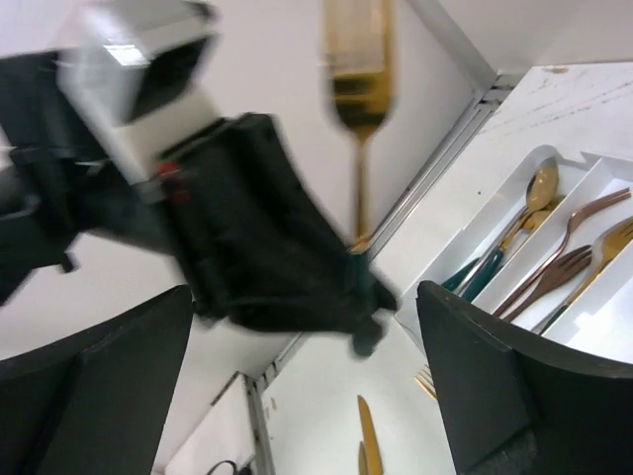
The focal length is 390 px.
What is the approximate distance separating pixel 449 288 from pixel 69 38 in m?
0.584

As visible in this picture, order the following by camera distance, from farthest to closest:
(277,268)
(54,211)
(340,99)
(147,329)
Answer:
(54,211) → (277,268) → (340,99) → (147,329)

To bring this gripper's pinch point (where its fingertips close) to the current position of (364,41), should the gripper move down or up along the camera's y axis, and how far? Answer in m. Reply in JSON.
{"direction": "up", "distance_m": 0.083}

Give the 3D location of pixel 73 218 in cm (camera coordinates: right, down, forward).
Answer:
(-14.7, -1.3, 23.3)

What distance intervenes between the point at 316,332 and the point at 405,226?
447 mm

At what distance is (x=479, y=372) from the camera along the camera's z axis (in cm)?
9.2

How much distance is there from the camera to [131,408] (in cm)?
10.0

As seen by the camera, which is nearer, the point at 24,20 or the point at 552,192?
the point at 552,192

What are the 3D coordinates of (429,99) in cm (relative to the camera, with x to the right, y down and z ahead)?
(20.6, -26.1, 72.0)

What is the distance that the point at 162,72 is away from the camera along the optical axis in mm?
152

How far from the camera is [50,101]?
0.195 meters

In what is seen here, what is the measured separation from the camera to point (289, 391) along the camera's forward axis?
628 mm

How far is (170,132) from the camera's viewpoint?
0.175 m

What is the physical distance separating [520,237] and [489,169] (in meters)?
0.152

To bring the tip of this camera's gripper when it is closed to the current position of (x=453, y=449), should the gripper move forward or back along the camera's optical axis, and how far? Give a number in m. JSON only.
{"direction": "back", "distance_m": 0.038}

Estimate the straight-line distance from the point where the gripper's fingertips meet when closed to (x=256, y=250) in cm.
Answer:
3.8

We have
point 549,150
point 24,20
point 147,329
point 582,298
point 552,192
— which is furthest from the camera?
point 24,20

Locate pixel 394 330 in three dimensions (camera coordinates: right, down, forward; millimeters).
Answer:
(100, 119, 517)

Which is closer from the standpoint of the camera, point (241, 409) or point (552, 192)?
point (552, 192)

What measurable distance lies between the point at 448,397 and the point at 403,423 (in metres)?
0.354

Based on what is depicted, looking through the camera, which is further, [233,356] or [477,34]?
[233,356]

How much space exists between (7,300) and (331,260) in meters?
0.218

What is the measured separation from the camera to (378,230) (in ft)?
2.475

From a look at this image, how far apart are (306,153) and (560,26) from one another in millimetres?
399

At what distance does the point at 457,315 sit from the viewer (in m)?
0.106

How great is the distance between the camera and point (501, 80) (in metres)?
0.657

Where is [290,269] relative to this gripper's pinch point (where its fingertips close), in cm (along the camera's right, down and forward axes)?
(-0.8, -0.6, 3.1)
